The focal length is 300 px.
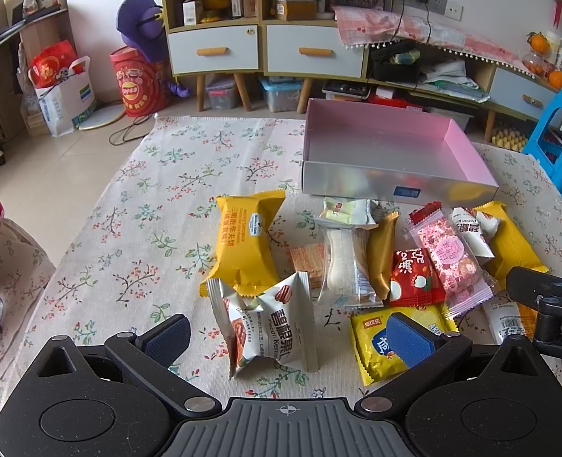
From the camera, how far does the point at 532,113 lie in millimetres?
913

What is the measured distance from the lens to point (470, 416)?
46mm

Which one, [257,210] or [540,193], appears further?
[540,193]

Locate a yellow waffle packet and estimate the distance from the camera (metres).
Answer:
[246, 244], 0.262 metres

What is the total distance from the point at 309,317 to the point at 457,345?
0.145 meters

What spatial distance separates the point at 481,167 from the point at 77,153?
1.475 metres

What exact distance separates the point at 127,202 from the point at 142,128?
39.97 inches

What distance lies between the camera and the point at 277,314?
0.667 ft

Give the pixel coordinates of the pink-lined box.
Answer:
(389, 155)

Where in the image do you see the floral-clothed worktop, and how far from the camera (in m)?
(127, 223), 0.336 m

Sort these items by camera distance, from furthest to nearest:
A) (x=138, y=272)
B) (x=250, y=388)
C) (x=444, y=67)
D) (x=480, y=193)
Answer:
1. (x=444, y=67)
2. (x=480, y=193)
3. (x=138, y=272)
4. (x=250, y=388)

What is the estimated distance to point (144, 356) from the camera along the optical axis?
78 millimetres

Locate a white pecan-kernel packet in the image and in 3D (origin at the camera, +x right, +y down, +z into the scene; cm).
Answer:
(272,328), at (-0.6, 6.8, 19.8)

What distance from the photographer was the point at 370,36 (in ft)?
2.936

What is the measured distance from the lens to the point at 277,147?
437 mm

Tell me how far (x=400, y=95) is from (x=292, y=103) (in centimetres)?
45.2

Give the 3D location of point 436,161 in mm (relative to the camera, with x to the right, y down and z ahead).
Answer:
(241, -107, 416)

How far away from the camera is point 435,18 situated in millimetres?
976

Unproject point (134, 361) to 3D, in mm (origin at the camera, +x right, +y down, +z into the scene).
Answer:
(-43, 38, 74)

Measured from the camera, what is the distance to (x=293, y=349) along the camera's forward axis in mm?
203

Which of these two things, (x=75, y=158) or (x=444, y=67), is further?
(x=75, y=158)
